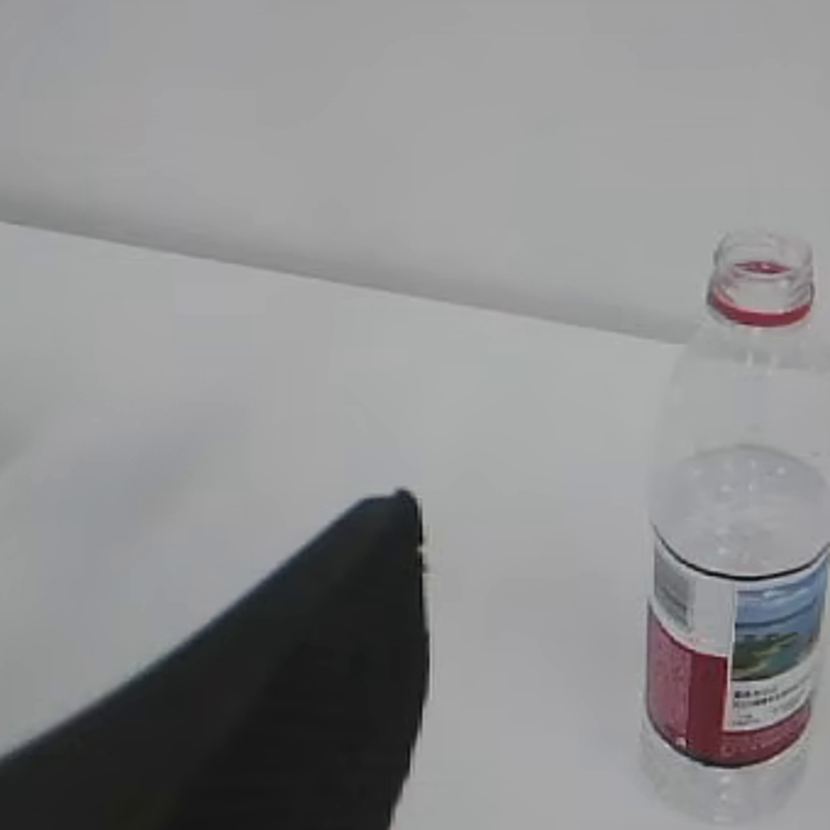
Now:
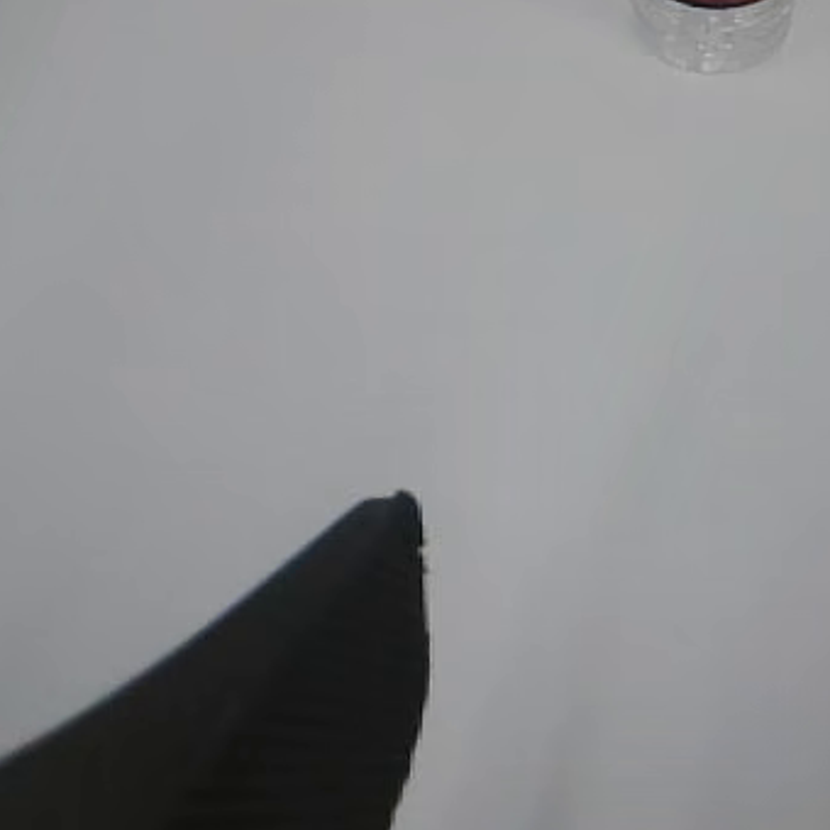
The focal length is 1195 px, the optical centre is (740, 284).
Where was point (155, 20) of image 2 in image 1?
hidden
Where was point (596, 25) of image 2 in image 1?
[604, 763]
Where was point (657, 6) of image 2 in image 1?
[669, 758]
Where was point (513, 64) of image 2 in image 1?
[513, 821]
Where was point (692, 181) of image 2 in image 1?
out of view
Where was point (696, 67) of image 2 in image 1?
[710, 818]
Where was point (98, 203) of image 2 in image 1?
out of view
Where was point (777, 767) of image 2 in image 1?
out of view
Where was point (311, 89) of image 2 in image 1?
out of view
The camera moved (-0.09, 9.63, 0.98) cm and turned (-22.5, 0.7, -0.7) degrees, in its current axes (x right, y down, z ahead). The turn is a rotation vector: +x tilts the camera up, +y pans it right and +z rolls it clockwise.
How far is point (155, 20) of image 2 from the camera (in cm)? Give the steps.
Same point in image 1: hidden, so can't triangulate
Depth: about 45.7 cm
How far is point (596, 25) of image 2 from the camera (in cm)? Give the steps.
Same point in image 1: (604, 763)
Lens distortion: small
Without the rotation = (604, 763) rotated by (22.5, -0.7, 0.7) degrees = (597, 269)
Disparity in y = 269 - 25 = 244 px
Pixels from centre = 269 - 284 = -15 px
Depth = (focal length * move down - pixels from centre * move ahead) / disparity = (1195 * 9.63 - (-15) * 0.98) / 244 = (11507.85 - (-14.7)) / 244 = 11522.55 / 244 = 47.2 cm
